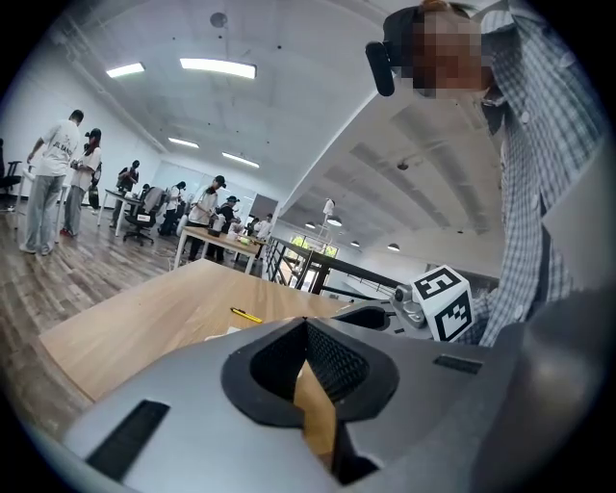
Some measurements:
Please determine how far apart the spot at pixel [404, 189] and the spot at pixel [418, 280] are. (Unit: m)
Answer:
about 4.40 m
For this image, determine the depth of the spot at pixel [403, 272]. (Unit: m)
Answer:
about 4.76 m
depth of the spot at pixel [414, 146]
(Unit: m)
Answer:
about 2.12 m
